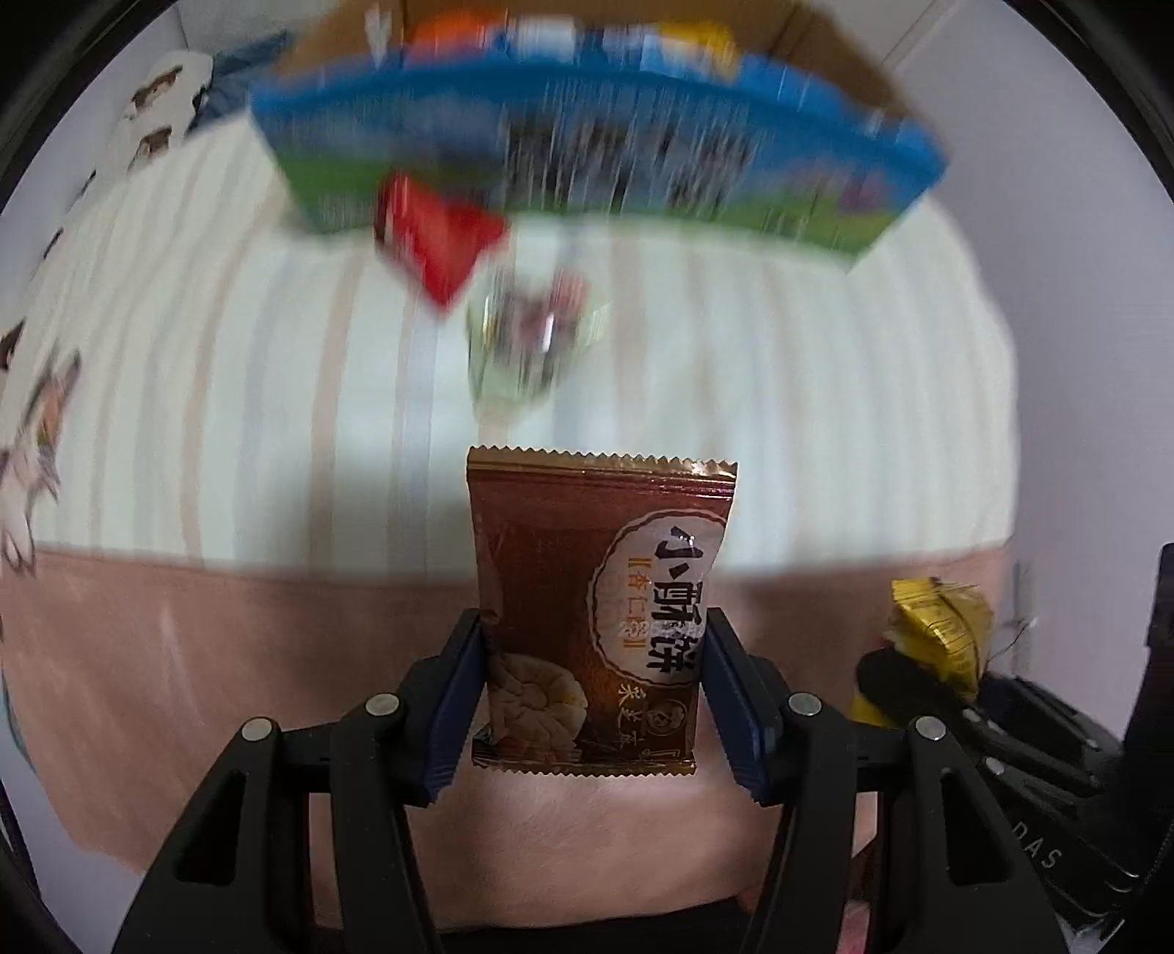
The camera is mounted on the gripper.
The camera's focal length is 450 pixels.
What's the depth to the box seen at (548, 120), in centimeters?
approx. 13.4 cm
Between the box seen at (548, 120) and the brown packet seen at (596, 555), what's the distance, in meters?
approx. 0.169 m
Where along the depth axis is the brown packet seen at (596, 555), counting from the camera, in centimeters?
approx. 10.0 cm
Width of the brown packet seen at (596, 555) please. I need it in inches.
approx. 2.1 in
